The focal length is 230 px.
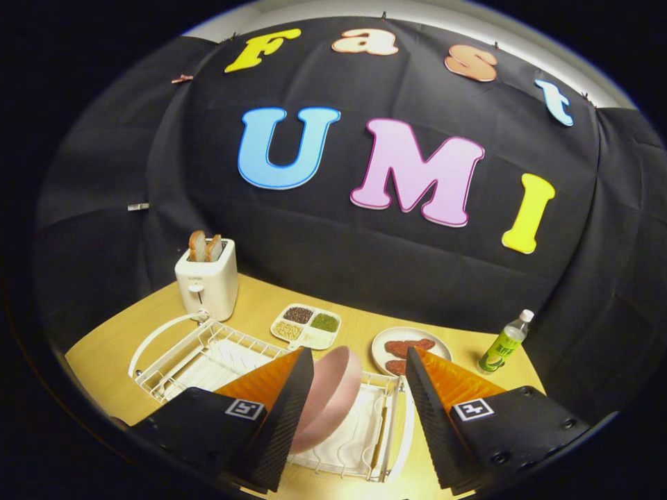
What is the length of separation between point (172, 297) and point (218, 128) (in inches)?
25.73

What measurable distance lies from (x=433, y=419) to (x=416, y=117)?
0.72 meters

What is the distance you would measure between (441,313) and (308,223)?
0.55 metres

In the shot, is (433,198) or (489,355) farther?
(433,198)

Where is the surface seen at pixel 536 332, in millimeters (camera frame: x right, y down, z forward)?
(853, 406, 613)

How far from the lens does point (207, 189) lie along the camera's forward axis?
2.299ft

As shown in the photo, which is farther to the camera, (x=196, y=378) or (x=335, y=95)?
(x=335, y=95)

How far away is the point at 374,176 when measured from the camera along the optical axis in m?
0.60

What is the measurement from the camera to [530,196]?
1.684 ft

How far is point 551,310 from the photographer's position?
0.57 meters

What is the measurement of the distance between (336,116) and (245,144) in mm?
303

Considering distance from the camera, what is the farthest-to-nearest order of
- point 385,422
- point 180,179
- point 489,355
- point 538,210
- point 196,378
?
point 180,179 > point 538,210 > point 489,355 > point 196,378 > point 385,422

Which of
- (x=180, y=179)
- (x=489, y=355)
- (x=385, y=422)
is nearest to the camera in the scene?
(x=385, y=422)

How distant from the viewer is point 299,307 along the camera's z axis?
0.58m

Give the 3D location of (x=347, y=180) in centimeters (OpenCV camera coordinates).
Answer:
(3.3, -22.6, 61.4)

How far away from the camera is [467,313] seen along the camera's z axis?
67.0cm

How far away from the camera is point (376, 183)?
60.2 centimetres

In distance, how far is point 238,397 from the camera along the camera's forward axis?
0.257 ft

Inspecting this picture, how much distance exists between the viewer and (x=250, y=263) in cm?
74.8

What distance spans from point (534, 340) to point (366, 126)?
114.9cm

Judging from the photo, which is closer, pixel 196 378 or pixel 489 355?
pixel 196 378

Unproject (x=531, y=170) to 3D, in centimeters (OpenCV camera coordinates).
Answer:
(62.7, -31.6, 48.4)

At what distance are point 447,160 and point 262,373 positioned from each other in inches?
26.74
